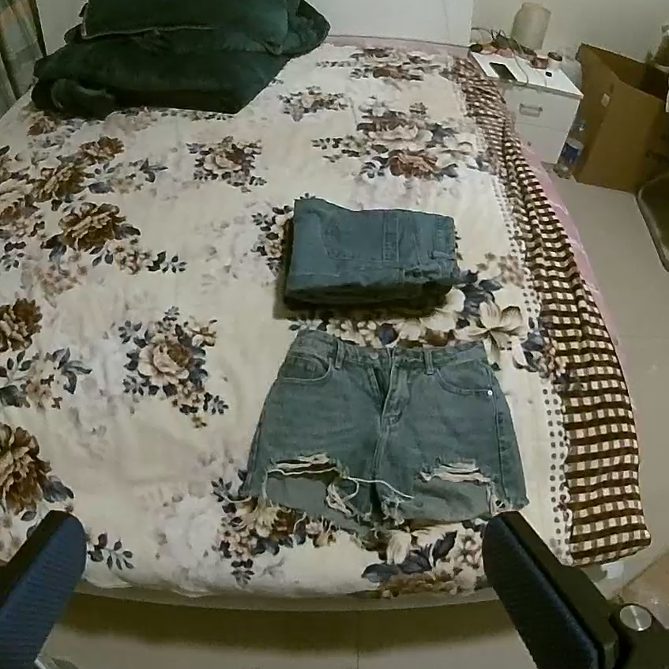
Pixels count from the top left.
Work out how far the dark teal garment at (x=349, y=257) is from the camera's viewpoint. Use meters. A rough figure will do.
I'd say 0.80 m.
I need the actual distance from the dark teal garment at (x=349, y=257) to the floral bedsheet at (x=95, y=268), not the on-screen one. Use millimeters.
roughly 508 mm
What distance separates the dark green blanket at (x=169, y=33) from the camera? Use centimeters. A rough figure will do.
Roughly 115 cm.
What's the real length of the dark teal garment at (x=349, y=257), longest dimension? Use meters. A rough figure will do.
Somewhere around 0.29 m.
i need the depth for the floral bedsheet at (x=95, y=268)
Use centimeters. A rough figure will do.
Roughly 92 cm from the viewpoint.
